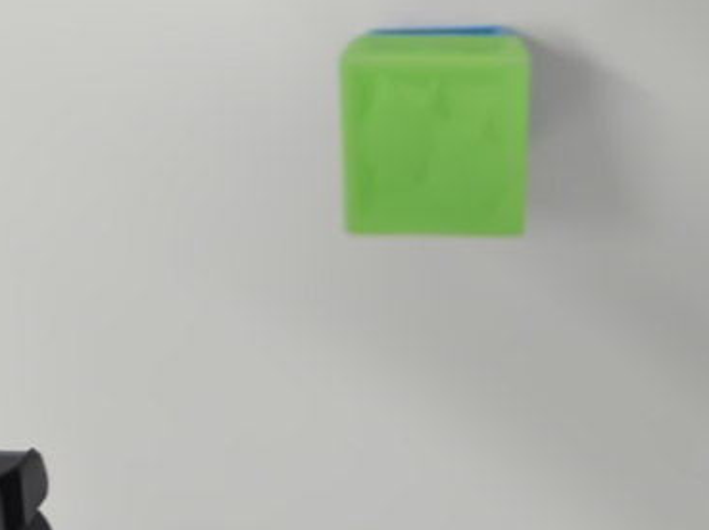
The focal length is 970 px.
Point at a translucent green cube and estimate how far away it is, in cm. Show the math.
Pixel: (433, 98)
Edge pixels: (344, 132), (527, 132)
Apparent size = 527 - 344 = 183 px
True size ≈ 5.2 cm
Depth = focal length · true size / apparent size = 970 · 5.2 / 183 = 27.6 cm
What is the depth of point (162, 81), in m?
0.380
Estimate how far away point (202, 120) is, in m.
0.385
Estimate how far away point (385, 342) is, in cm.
41.2
